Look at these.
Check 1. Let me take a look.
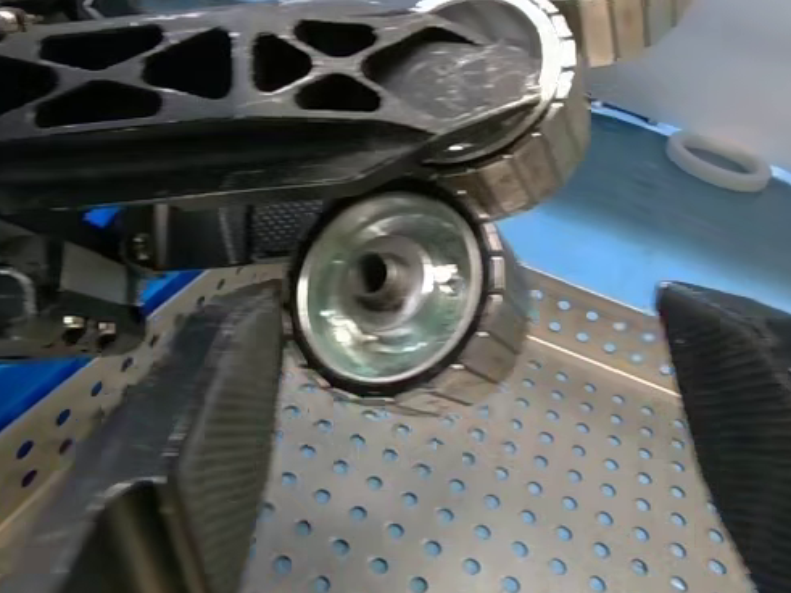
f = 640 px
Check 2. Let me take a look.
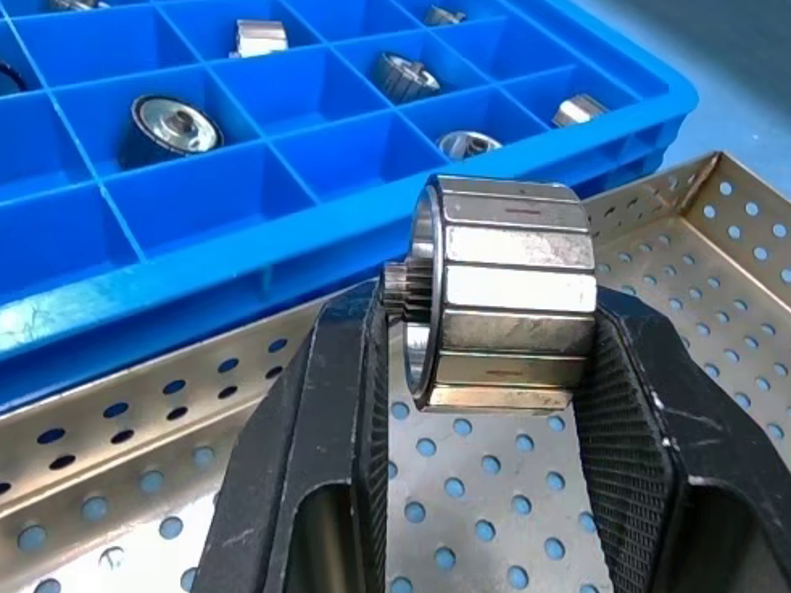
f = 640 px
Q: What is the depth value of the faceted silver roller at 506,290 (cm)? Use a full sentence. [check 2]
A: Relative to the camera, the faceted silver roller at 506,290 sits at a depth of 8.6 centimeters.
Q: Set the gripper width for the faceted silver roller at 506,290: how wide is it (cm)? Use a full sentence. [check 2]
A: The real width of the faceted silver roller at 506,290 is roughly 3.1 centimeters.
